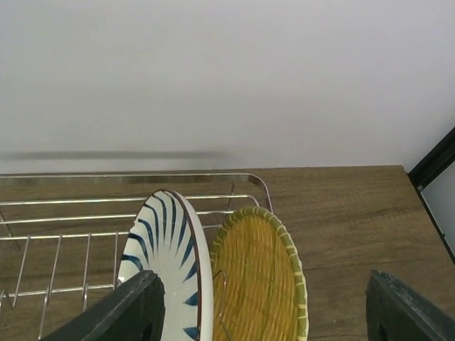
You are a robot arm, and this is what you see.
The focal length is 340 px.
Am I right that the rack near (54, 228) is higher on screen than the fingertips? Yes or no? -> Yes
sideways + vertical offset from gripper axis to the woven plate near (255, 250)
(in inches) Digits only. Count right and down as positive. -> [-0.3, 5.3]
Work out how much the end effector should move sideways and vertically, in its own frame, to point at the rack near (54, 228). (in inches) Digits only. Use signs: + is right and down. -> [-9.9, 6.5]
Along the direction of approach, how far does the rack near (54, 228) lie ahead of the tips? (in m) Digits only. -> 0.262
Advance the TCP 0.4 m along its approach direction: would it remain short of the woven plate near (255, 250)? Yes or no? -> No
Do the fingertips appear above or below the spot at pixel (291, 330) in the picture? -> Above
